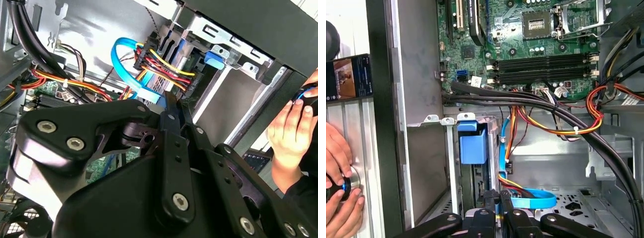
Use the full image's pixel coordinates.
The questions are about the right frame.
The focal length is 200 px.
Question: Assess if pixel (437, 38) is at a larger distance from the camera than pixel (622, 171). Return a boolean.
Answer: true

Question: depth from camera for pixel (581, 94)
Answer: I'd say 0.29 metres.

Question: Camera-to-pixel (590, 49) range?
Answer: 0.29 metres.

